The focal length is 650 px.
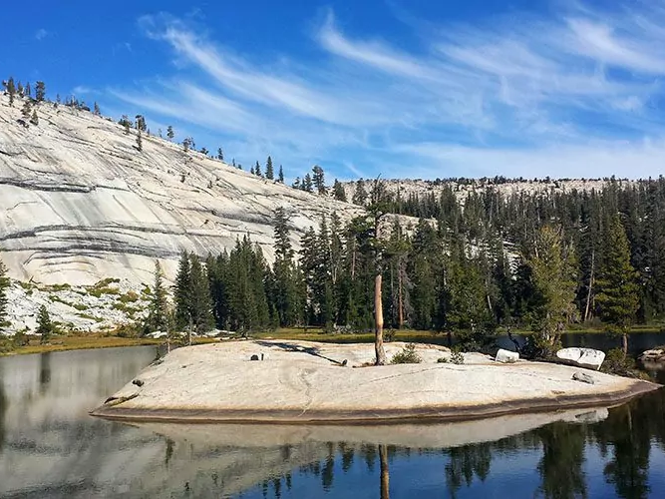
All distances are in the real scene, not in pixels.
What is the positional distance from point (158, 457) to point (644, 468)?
21.3 m

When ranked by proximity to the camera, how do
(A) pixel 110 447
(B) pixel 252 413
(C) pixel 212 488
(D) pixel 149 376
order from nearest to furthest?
1. (C) pixel 212 488
2. (A) pixel 110 447
3. (B) pixel 252 413
4. (D) pixel 149 376

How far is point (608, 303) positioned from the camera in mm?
68246

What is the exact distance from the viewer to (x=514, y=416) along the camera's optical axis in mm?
37383

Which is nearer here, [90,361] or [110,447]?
[110,447]

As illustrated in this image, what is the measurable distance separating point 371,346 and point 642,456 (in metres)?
26.5

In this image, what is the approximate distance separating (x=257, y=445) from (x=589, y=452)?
15487 millimetres

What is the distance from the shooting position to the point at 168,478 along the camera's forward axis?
2711 centimetres

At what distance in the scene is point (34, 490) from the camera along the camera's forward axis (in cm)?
2566

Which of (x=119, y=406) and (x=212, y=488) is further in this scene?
(x=119, y=406)

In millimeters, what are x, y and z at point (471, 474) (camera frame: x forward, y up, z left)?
(27125, -9220, -5660)

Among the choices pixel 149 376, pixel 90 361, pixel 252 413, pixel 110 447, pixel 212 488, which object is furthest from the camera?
pixel 90 361

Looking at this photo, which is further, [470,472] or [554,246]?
[554,246]

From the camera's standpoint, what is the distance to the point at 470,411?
3749 centimetres

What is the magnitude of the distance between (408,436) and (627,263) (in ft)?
144

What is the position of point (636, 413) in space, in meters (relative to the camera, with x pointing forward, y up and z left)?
(38.83, -9.50, -17.55)

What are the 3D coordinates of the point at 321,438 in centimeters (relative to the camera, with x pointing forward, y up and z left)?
(3327, -963, 57)

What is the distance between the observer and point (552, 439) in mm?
32336

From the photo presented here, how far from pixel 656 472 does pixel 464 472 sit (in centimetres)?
774

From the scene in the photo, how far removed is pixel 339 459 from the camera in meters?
29.4

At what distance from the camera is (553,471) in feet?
90.8

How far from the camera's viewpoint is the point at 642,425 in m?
35.7

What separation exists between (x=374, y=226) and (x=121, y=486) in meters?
30.8
